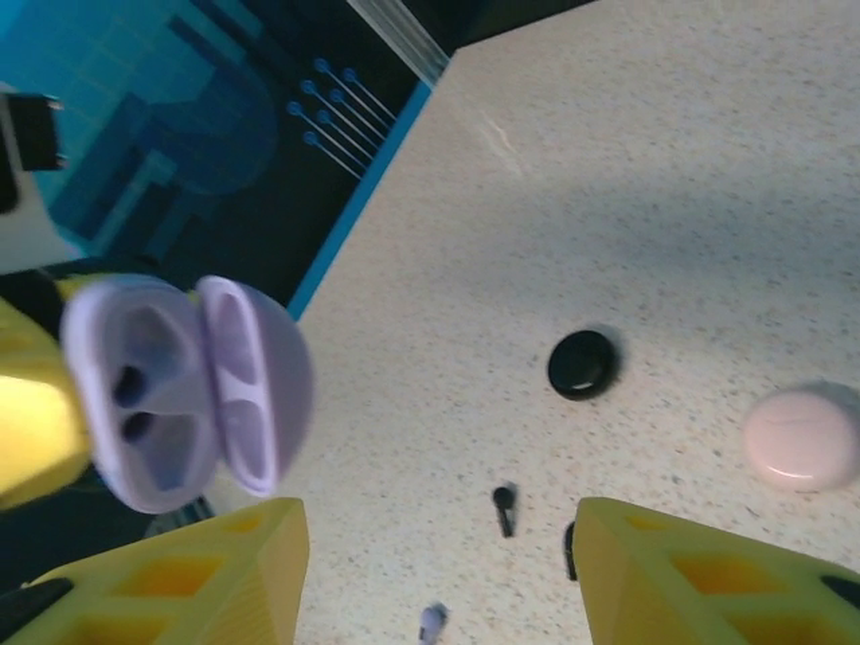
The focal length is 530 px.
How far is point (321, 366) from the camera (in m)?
0.610
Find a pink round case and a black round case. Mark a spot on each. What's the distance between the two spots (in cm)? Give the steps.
Pink round case: pixel (802, 437), depth ≈ 24.1 cm
Black round case: pixel (582, 364), depth ≈ 34.4 cm
Gap in the image plane ≈ 7.8 cm
Depth gap = 34.4 - 24.1 = 10.3 cm
Distance = sqrt(gap in the image plane^2 + depth gap^2) = sqrt(7.8^2 + 10.3^2) = 12.9 cm
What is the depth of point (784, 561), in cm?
6.6
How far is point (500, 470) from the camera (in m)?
0.370
